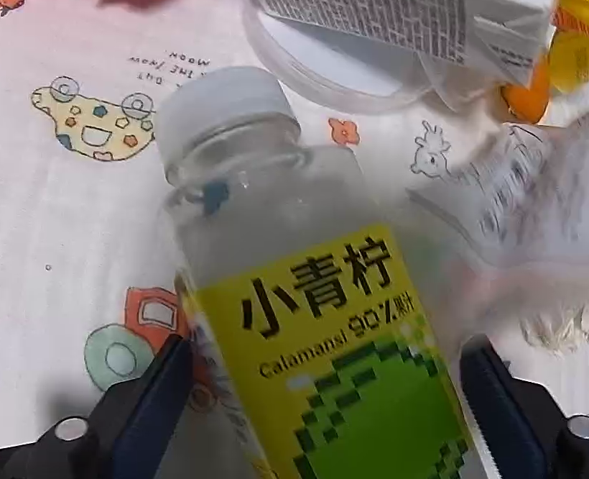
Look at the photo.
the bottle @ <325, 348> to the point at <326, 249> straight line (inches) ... 0.8
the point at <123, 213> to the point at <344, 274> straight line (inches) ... 2.9
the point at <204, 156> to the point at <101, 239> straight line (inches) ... 2.0
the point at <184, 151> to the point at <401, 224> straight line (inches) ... 3.5
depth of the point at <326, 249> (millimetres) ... 95
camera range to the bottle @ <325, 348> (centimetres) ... 9.1
